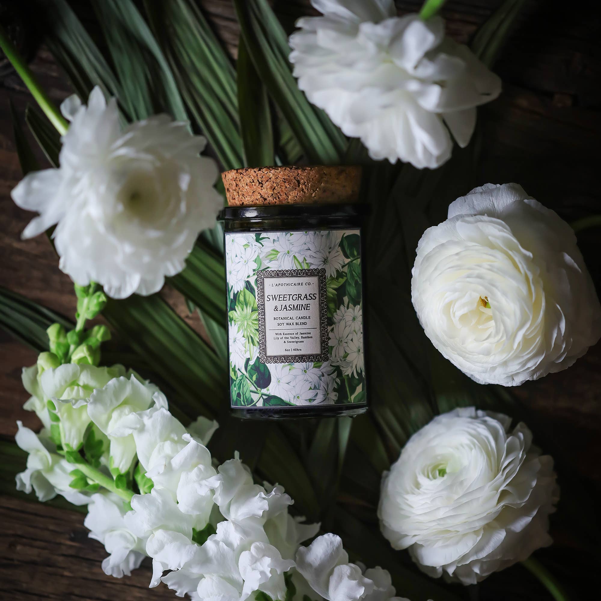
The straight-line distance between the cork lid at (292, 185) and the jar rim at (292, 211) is 12 mm.
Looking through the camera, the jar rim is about 359 mm away.
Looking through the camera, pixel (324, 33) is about 298 mm away.
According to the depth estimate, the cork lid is 359 mm from the camera.
